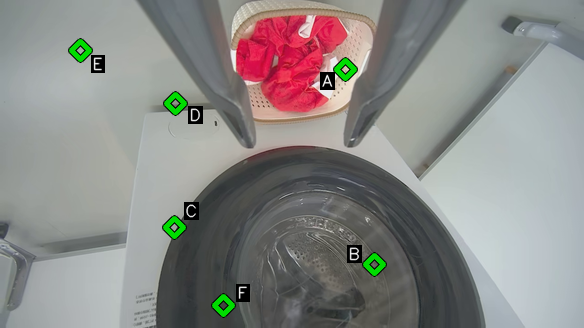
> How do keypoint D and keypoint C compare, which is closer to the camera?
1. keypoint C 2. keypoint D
1
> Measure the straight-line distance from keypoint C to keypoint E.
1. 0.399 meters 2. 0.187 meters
1
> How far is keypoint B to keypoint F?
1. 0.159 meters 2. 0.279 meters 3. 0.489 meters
2
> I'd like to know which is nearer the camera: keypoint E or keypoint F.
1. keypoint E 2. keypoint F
2
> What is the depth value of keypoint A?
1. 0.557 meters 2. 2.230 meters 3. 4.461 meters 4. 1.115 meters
1
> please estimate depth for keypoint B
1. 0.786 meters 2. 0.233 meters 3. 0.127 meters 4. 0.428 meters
4
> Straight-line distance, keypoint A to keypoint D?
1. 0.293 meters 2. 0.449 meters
2
